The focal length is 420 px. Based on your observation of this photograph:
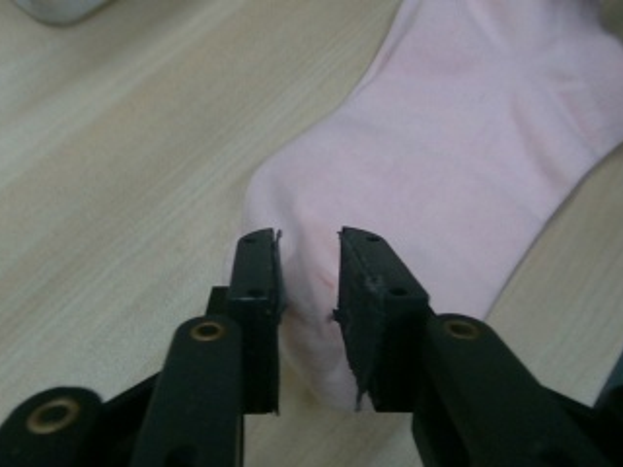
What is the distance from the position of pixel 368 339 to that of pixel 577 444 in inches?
1.40

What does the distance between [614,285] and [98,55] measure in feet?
0.69

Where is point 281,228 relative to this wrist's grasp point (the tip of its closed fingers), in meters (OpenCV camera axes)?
(-0.008, -0.009, 0.009)

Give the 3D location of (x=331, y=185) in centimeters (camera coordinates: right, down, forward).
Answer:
(0.6, -1.6, 14.0)

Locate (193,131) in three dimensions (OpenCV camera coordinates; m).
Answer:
(-0.045, -0.039, 0.156)

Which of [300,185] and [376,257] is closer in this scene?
[376,257]

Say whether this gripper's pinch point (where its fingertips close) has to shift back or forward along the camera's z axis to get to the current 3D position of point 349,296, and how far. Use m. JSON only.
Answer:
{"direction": "back", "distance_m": 0.021}

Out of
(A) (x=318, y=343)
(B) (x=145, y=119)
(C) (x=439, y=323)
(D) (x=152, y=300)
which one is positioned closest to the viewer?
(C) (x=439, y=323)

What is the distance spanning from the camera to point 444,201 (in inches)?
5.67

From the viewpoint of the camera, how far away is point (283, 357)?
11.2 cm

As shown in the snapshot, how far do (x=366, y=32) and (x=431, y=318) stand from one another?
0.490ft

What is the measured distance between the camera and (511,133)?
163 millimetres

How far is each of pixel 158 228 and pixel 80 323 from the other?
0.04 m

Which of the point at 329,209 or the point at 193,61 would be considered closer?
the point at 329,209

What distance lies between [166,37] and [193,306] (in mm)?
115

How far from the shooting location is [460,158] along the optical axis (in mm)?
156

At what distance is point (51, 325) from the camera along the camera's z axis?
12.4 centimetres

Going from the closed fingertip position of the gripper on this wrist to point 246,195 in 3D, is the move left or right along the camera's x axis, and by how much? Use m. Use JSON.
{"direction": "left", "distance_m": 0.021}

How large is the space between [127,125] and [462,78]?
0.13 meters

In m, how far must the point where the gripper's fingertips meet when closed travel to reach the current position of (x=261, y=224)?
0.02

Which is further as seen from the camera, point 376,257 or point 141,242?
point 141,242

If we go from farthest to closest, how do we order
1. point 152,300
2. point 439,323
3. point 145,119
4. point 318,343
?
1. point 145,119
2. point 152,300
3. point 318,343
4. point 439,323

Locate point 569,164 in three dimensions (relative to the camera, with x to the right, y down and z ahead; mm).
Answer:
(94, -25, 162)

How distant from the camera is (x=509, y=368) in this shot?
0.208 ft

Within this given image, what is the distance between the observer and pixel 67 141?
0.487 ft

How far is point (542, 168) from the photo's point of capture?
6.31 inches

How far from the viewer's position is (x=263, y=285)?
0.256 ft
